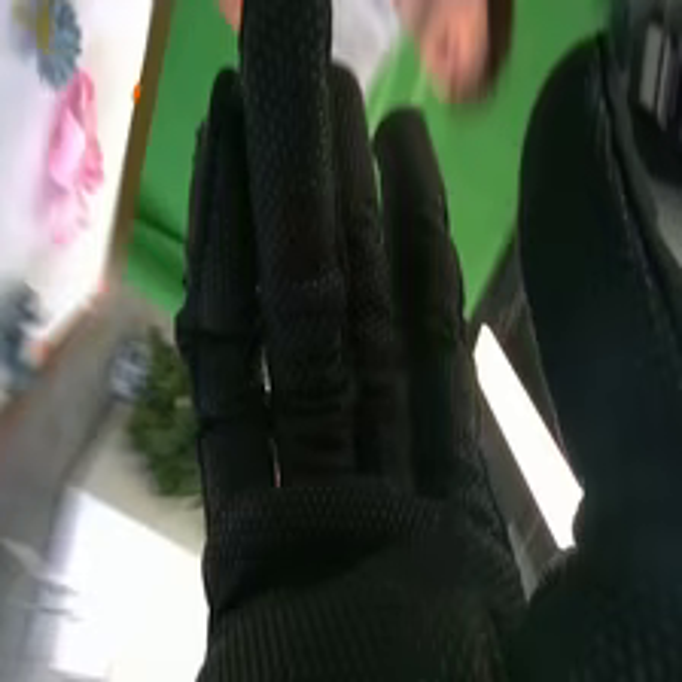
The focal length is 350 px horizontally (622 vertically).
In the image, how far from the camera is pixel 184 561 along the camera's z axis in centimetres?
206.5

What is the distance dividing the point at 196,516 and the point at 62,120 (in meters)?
2.100

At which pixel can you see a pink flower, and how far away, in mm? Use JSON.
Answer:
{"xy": [74, 159], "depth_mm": 243}

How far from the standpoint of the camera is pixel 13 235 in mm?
224

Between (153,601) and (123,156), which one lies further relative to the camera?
(153,601)

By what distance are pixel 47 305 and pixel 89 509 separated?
7.054 feet

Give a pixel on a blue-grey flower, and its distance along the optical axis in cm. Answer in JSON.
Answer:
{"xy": [59, 44], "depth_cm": 19.8}

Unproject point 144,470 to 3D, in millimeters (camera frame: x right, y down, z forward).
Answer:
(-1167, 434, 1999)

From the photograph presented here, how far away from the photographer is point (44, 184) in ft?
0.771

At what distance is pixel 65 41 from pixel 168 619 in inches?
93.49

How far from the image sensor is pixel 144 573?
2.046 m

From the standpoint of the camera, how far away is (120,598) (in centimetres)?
204.7

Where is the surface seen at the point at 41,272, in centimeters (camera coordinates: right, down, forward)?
(-22.8, -2.8, 25.6)

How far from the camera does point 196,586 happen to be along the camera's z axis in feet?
6.888

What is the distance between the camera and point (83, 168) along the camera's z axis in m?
0.250

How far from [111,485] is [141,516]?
0.634 ft

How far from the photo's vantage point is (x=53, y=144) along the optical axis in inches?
9.11

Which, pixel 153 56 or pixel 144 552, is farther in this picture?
pixel 144 552
